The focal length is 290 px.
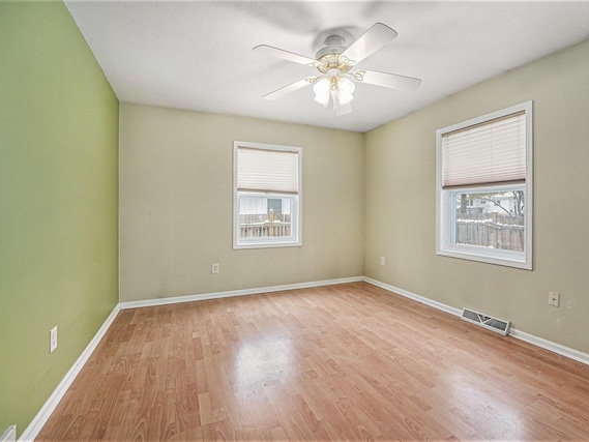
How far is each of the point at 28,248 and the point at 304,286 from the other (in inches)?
132

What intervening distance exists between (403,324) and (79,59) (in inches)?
139

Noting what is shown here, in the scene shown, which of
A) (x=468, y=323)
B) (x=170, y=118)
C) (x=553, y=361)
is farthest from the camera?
(x=170, y=118)

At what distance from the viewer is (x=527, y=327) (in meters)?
2.49

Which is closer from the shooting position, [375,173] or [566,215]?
[566,215]

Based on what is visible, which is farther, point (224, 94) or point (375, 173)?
point (375, 173)

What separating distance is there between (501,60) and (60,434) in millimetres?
3965

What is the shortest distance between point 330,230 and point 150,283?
2581 millimetres

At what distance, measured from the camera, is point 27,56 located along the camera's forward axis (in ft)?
4.96

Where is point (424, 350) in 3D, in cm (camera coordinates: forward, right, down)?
(238, 109, 107)

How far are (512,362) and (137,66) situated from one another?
13.0 ft

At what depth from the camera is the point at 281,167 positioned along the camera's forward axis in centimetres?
428

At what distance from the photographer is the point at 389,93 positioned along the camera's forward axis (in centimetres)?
319

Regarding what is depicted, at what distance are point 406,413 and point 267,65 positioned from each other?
9.21ft

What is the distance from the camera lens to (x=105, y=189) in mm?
2937

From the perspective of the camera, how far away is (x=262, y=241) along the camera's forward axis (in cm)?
428

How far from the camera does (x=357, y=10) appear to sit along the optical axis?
1.89 m

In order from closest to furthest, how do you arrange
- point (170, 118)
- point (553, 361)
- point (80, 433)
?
point (80, 433) < point (553, 361) < point (170, 118)

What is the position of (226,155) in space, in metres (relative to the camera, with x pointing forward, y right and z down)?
(3.97, -0.90, -0.87)

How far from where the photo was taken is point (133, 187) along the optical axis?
3.61 metres

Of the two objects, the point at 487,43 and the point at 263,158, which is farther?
the point at 263,158

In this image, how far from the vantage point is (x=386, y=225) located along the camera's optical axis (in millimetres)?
4284

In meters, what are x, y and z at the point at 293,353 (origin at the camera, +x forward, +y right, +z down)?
(2.38, 0.00, 1.08)
